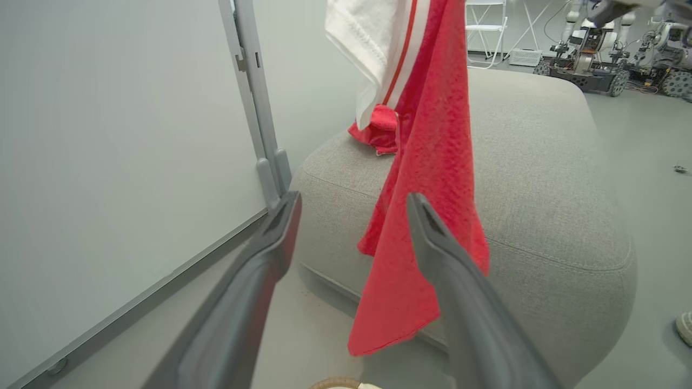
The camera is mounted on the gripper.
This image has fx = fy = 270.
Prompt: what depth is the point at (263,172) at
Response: 742mm

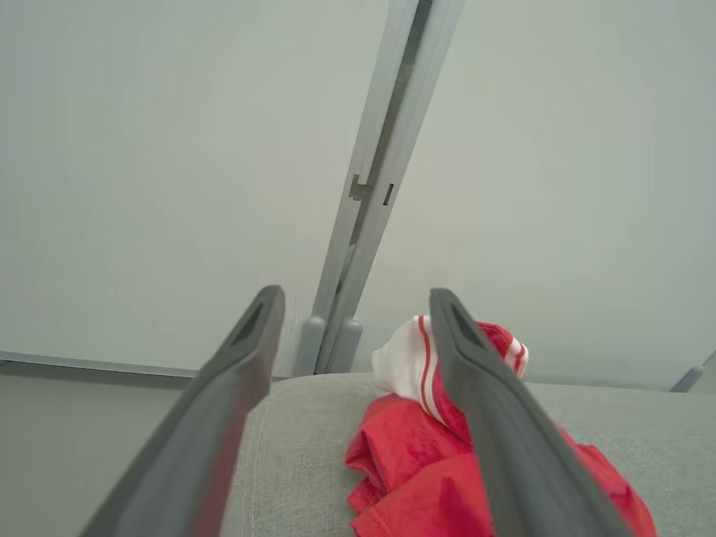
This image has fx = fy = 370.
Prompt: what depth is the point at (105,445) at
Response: 582mm

